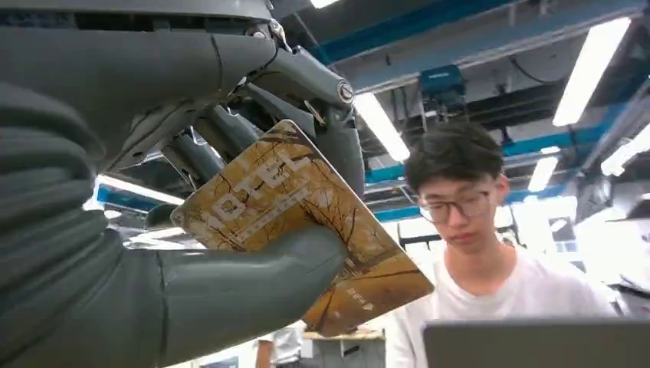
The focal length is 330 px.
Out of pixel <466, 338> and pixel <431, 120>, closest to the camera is pixel <466, 338>.
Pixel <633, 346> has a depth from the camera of 15.7 cm.
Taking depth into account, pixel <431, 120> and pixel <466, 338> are 209.6 cm apart.
